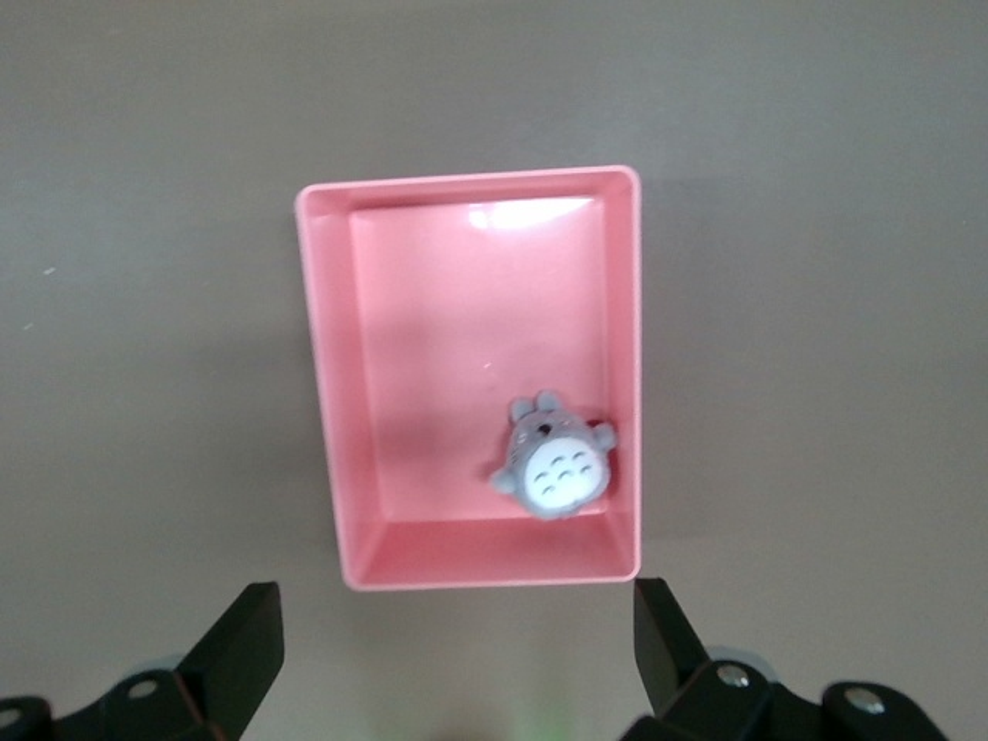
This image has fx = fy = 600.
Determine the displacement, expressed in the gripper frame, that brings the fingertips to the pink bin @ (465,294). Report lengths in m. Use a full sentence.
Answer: Using the gripper's own axes, the move from the fingertips to the pink bin @ (465,294) is 0.014m left, 0.086m up and 0.378m forward.
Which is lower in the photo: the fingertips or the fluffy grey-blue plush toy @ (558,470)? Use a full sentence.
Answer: The fingertips are lower in the photo.
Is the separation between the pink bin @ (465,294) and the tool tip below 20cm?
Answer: no
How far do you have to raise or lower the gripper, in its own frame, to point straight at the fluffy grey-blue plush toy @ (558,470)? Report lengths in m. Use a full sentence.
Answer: The TCP, moving up or down in the end effector's frame to center on the fluffy grey-blue plush toy @ (558,470), needs to go 0.058m down.
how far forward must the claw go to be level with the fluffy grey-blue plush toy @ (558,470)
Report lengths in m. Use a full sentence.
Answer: The gripper's remaining advance to be level with the fluffy grey-blue plush toy @ (558,470) is 0.323m.
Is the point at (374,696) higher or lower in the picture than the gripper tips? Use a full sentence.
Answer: The point at (374,696) is lower in the picture.
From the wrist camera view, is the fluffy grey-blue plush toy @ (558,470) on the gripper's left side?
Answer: no
